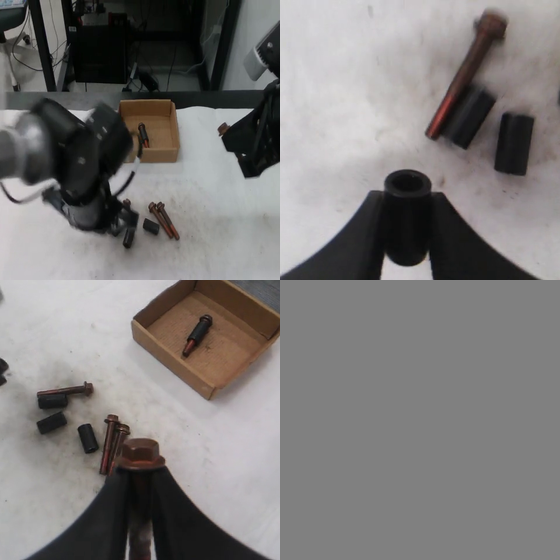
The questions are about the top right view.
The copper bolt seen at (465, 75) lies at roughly 18.3 cm from the camera.
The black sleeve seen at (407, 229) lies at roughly 10.7 cm from the camera.
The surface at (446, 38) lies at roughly 18.9 cm from the camera.
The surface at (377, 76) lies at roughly 19.4 cm from the camera.
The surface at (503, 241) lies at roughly 19.9 cm from the camera.
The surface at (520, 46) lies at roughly 18.8 cm from the camera.
